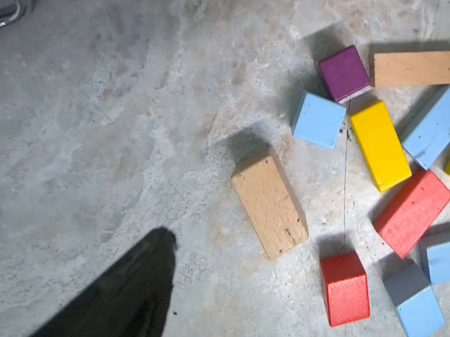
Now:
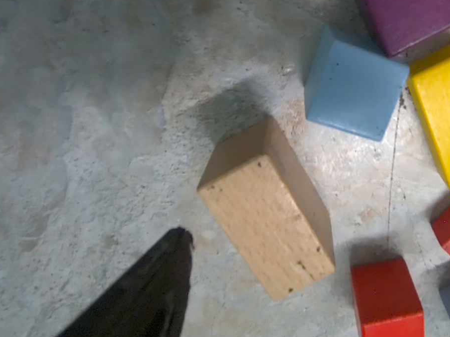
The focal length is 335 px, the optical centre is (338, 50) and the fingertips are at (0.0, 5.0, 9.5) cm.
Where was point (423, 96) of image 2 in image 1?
[357, 127]
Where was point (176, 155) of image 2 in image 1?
[211, 170]
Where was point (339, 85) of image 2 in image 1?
[309, 116]
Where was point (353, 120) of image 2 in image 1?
[318, 136]
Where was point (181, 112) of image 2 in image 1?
[218, 142]
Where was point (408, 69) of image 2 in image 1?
[346, 108]
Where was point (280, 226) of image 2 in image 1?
[276, 203]
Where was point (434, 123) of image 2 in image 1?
[365, 144]
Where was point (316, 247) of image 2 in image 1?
[297, 219]
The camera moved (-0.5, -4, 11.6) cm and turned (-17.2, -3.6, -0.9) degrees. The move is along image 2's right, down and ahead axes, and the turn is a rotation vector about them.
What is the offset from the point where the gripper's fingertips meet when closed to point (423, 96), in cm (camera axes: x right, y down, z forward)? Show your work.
Match in image 1: (357, 127)
Lens distortion: small, but non-square pixels can throw off triangulation
Depth ~ 14.1 cm
Right of the camera = (x - centre x) * depth / focal length = (423 - 338) * 14.1 / 335 = 3.6 cm
Down from the camera = (y - centre y) * depth / focal length = (96 - 50) * 14.1 / 335 = 1.9 cm
From the fingertips = (right, down, depth) - fingertips = (3.6, 1.9, 14.1) - (0.0, 5.0, 9.5) = (3.6, -3.1, 4.6) cm
Between the fingers? no
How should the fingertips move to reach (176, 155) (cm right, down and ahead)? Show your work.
Match in image 1: (211, 170)
Lens distortion: small
Without the rotation = (211, 170) rotated by (17.2, 3.6, 0.9) degrees = (240, 62)
Disparity in y = 62 - 155 = -93 px
Pixels from centre = 62 - 50 = 12 px
Depth = (focal length * move down - pixels from centre * move ahead) / disparity = (335 * (-4) - 12 * 11.6) / (-93) = (-1340 - 139.2) / (-93) = -1479.2 / (-93) = 15.9 cm
Right of the camera ~ -7.7 cm
Down from the camera ~ 4.6 cm
From the fingertips = (right, down, depth) - fingertips = (-7.7, 4.6, 15.9) - (0.0, 5.0, 9.5) = (-7.7, -0.4, 6.4) cm
Between the fingers? no
